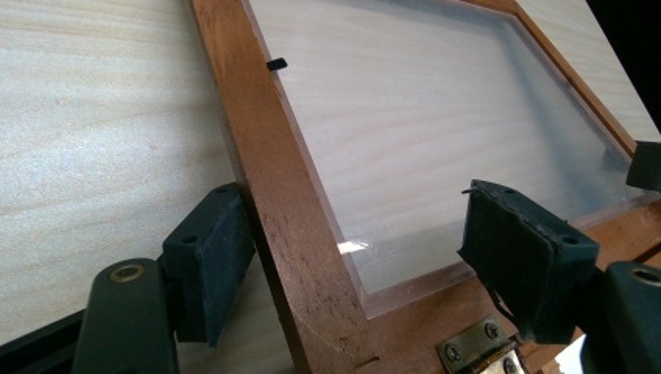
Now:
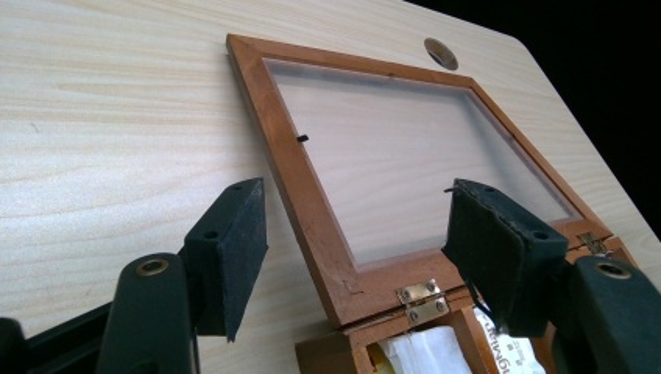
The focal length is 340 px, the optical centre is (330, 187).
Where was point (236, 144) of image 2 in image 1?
[171, 73]
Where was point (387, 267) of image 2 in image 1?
[420, 300]
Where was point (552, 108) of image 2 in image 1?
[599, 51]
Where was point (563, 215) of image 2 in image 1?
[636, 191]
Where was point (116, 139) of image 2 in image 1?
out of view
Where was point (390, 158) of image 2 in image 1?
[409, 105]
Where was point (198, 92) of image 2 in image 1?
out of view
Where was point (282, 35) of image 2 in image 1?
out of view
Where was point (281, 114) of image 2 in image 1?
[241, 21]
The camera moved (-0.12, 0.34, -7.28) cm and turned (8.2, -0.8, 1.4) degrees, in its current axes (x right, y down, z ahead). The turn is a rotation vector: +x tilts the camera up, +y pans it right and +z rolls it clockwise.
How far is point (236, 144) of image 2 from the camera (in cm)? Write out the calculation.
Same point in image 1: (171, 73)
Lens distortion: small
Without the rotation = (171, 73) rotated by (-8.2, 0.8, -1.4) degrees = (180, 129)
Shift in x = 180 - 236 = -56 px
Pixels from centre = 180 - 330 = -150 px
Depth = (focal length * move right - pixels from centre * move ahead) / shift = (340 * (-0.12) - (-150) * (-7.28)) / (-56) = (-40.8 - 1092) / (-56) = -1132.8 / (-56) = 20.2 cm
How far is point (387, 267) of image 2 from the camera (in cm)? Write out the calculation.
Same point in image 1: (420, 300)
Lens distortion: small
Without the rotation = (420, 300) rotated by (-8.2, 0.8, -1.4) degrees = (434, 355)
Shift in y = 355 - 267 = 88 px
Pixels from centre = 355 - 187 = 168 px
Depth = (focal length * move down - pixels from centre * move ahead) / shift = (340 * 0.34 - 168 * (-7.28)) / 88 = (115.6 - (-1223.04)) / 88 = 1338.64 / 88 = 15.2 cm
